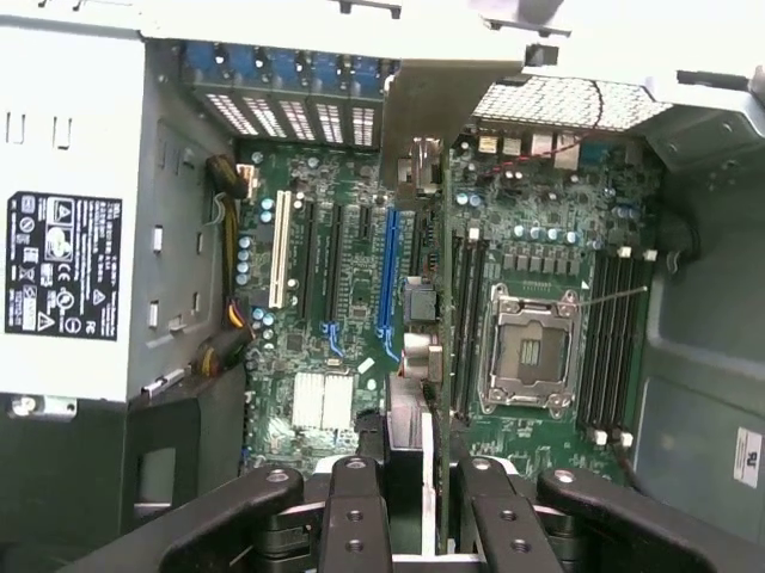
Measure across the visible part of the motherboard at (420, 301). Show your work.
Real span ≈ 31.0 cm
Opposite edges: (246, 298), (645, 305)
Apparent span = √((645 - 246)² + (305 - 298)²) = 399 px
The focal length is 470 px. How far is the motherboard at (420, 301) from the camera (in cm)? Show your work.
Depth = focal length × real span / apparent span = 470 × 31.0 / 399 = 36.5 cm
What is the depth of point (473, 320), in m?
0.361
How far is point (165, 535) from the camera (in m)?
0.080
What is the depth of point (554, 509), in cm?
9.9
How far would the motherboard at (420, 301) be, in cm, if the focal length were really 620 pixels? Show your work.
Depth = focal length × real span / apparent span = 620 × 31.0 / 399 = 48.2 cm
